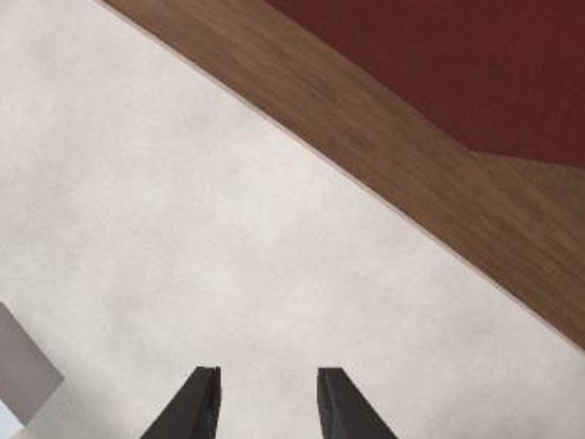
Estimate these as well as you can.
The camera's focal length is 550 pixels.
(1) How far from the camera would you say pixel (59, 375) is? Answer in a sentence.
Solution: Pixel (59, 375) has a depth from the camera of 224 mm.
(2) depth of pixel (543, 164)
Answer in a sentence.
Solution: Pixel (543, 164) is at a depth of 1133 mm.
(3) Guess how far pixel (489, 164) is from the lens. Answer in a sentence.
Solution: Looking through the camera, pixel (489, 164) is about 1131 mm away.
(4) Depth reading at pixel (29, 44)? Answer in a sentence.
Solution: Pixel (29, 44) sits 201 mm from the camera.
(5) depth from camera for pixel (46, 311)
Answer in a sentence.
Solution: Pixel (46, 311) is at a depth of 220 mm.
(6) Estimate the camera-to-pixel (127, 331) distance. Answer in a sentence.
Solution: The camera is separated from pixel (127, 331) by 222 mm.
